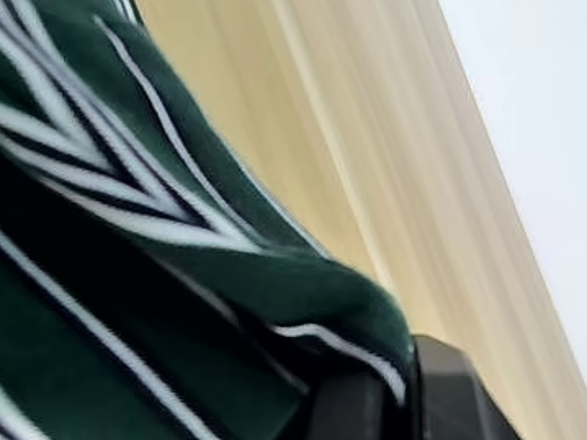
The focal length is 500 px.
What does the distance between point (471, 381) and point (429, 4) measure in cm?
56.0

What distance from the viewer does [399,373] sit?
7.2 cm

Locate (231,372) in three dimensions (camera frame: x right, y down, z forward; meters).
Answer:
(-0.012, 0.029, 0.093)

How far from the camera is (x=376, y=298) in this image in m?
0.082

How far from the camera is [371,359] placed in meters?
0.074

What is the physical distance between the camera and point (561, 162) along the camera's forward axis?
51.6 centimetres

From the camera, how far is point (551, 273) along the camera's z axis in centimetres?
53.7

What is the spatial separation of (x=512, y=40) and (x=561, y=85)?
0.068 metres

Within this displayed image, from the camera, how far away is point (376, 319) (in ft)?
0.259

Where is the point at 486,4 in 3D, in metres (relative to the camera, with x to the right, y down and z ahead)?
(0.196, -0.215, 0.531)

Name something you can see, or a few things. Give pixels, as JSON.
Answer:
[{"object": "cloth", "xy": [35, 303]}]

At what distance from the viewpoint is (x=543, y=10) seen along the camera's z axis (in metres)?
0.506

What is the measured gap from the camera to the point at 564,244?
524 mm

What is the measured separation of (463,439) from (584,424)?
22.36 inches
